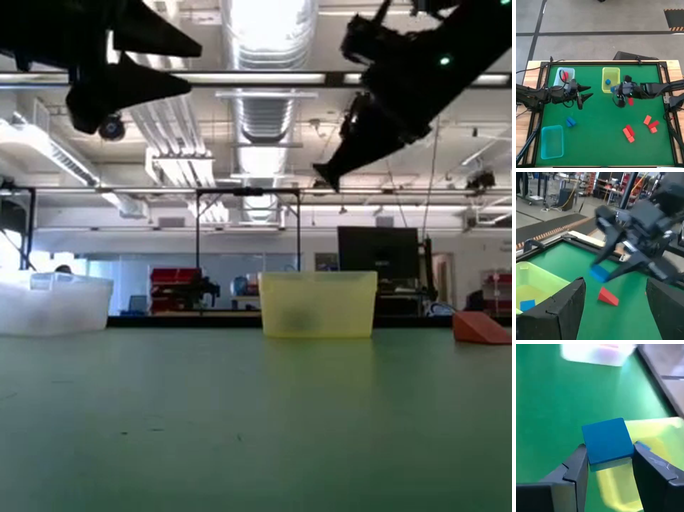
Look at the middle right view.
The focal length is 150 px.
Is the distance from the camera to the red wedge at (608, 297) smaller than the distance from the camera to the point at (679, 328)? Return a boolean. False
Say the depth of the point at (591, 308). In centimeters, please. It's about 40.1 centimeters away.
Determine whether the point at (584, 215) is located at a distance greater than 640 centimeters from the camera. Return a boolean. False
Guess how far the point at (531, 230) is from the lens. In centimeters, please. The point at (531, 230) sits about 268.2 centimeters away.
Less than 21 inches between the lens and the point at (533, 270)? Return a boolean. True
